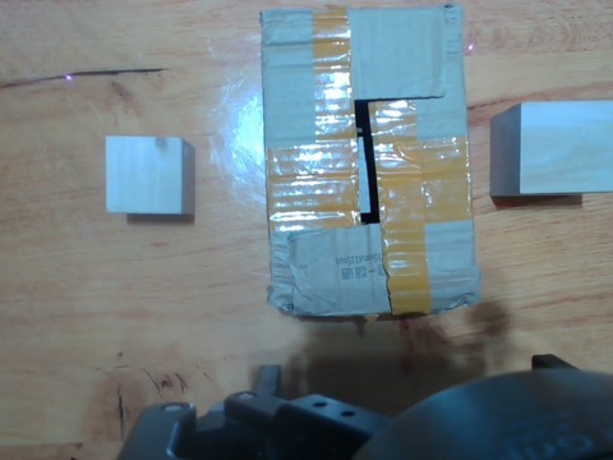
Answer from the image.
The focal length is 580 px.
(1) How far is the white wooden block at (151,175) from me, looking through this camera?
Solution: Around 14.9in
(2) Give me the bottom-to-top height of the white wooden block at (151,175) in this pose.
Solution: Around 1.9in
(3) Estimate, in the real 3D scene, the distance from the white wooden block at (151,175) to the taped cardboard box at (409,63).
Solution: Around 7.0in
